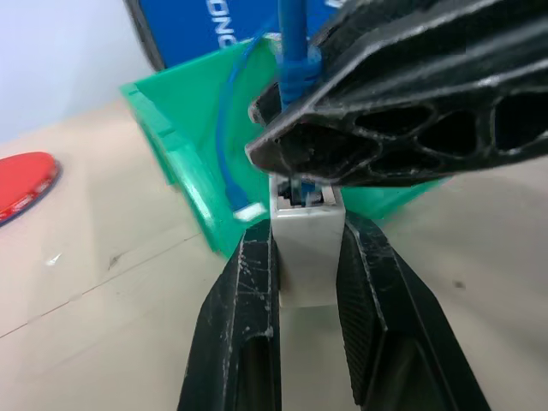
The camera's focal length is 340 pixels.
### Which has the larger distance to the camera, the white coupler located at (304, 244) or pixel (291, 74)?
white coupler located at (304, 244)

### Distance from camera to pixel (418, 227): does it exceed 10cm?
Yes.

### Distance of pixel (62, 166) relative to the white coupler located at (304, 244) in cm?
38

### Could you figure out which of pixel (62, 166) and pixel (203, 68) is farther away?
pixel (62, 166)

### At what distance from the camera does pixel (387, 262) appear in cm?
7

### How far does pixel (323, 280) lie from the point of view of this shot in cm?
9

### Measure how far pixel (203, 68) and pixel (387, 262) are from each other. Give it in cm.
20

